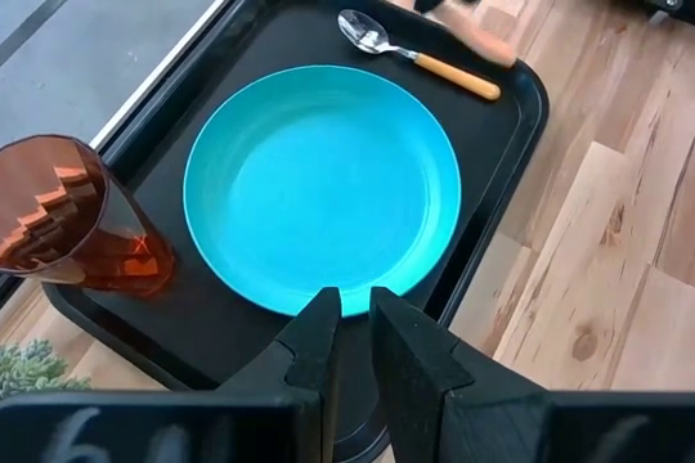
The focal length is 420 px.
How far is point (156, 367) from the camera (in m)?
0.34
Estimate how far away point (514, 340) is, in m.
0.37
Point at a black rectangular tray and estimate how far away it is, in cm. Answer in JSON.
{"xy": [191, 335], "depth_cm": 37.0}
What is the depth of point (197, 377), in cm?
35.6
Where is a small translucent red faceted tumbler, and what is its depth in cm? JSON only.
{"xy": [55, 226], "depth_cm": 29.9}
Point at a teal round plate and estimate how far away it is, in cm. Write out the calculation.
Position in the image: (322, 180)
Edge pixels: (184, 187), (460, 193)
Apparent span = sqrt((460 - 184)**2 + (193 - 187)**2) = 276 px
Actual span ~ 25.2 cm
Depth = focal length * actual span / apparent span = 420 * 25.2 / 276 = 38.3 cm
